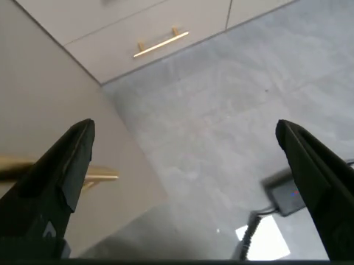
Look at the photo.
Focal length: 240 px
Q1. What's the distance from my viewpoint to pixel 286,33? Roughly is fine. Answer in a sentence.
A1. Relative to the camera, pixel 286,33 sits at a depth of 85 cm.

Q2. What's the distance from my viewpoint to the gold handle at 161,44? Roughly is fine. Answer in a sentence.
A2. Relative to the camera, the gold handle at 161,44 sits at a depth of 61 cm.

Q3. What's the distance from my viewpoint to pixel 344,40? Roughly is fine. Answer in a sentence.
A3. Relative to the camera, pixel 344,40 sits at a depth of 83 cm.

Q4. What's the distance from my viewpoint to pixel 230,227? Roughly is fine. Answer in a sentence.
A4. Relative to the camera, pixel 230,227 sits at a depth of 75 cm.

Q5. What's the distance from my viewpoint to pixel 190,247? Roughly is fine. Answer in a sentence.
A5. Relative to the camera, pixel 190,247 sits at a depth of 74 cm.

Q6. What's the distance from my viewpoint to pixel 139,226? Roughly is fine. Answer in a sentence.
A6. Relative to the camera, pixel 139,226 sits at a depth of 77 cm.

